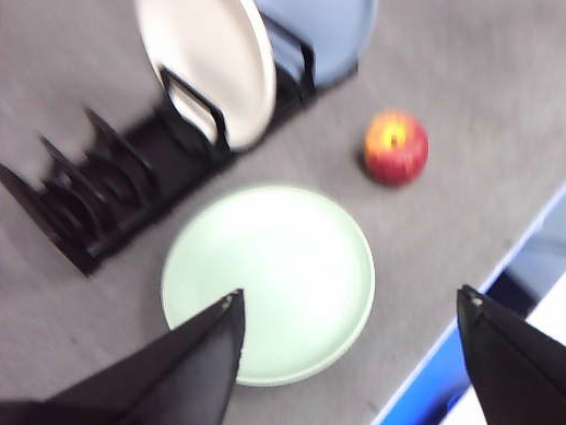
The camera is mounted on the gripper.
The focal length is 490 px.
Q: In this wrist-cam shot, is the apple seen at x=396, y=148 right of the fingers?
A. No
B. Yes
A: B
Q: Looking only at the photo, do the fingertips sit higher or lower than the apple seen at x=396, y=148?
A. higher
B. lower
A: B
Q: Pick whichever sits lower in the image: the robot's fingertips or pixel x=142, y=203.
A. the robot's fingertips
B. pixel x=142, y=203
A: A
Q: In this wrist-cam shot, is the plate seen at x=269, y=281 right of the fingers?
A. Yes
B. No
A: B
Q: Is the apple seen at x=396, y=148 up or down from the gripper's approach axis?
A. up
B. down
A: B
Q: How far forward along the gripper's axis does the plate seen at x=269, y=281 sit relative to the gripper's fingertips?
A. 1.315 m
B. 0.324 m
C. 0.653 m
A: B
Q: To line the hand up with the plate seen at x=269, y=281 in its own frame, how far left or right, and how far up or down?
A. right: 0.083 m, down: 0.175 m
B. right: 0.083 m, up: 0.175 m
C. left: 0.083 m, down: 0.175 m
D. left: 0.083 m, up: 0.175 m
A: C
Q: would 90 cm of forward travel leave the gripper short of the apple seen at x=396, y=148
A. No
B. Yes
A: A
